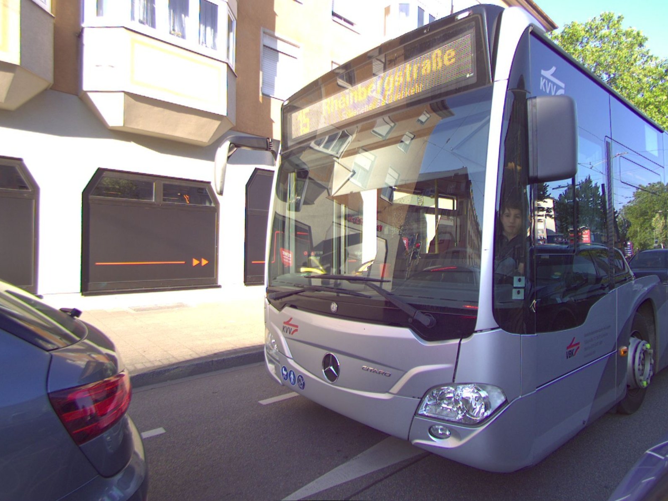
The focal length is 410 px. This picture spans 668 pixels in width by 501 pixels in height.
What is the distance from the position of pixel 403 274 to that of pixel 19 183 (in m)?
7.63

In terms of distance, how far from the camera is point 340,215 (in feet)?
15.9

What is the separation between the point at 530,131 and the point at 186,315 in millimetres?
6904

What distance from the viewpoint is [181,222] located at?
9.41m

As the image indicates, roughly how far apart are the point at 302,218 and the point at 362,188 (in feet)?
3.35

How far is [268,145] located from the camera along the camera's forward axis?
408cm

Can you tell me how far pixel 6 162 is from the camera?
7239mm

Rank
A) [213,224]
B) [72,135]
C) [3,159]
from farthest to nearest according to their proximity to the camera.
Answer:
[213,224]
[72,135]
[3,159]

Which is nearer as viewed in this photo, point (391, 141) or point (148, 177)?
point (391, 141)

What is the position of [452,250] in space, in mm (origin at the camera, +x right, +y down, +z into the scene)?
(742, -2, 2614)

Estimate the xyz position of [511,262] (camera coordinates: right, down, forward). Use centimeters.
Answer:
(105, 7, 246)

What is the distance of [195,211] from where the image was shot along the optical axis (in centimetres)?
959

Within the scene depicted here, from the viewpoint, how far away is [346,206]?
4.77 meters

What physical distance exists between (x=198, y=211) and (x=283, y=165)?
6075 millimetres

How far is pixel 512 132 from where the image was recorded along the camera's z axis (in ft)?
8.38

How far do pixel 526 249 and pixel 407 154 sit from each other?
1.02 metres

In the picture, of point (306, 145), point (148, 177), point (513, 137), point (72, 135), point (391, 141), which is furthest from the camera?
point (148, 177)

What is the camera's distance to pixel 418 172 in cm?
292

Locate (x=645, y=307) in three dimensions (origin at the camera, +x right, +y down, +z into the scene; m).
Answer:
(3.16, 0.55, 4.28)

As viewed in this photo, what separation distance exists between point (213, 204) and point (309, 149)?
691 centimetres

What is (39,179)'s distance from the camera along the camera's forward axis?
24.6ft

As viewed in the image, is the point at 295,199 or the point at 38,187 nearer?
the point at 295,199

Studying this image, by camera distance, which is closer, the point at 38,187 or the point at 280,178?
the point at 280,178
